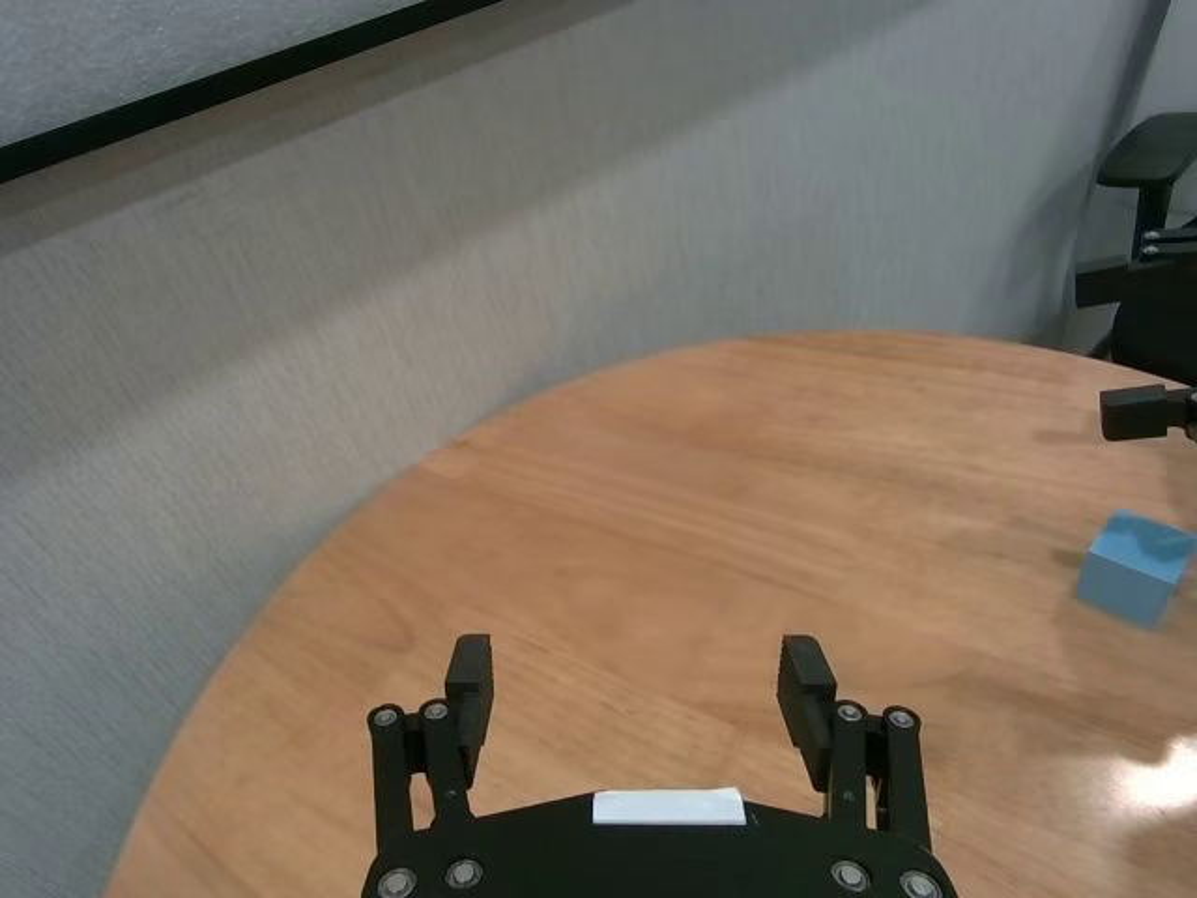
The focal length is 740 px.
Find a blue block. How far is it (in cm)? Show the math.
Pixel: (1136, 560)
Edges: (1114, 614), (1153, 521)
Size in the image = √((1153 - 1114)² + (614 - 521)²) = 101 px
Actual size ≈ 4.1 cm
Distance = focal length · actual size / size in the image = 740 · 4.1 / 101 = 30.0 cm
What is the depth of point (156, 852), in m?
0.314
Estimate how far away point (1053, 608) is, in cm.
31.1
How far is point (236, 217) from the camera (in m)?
0.364
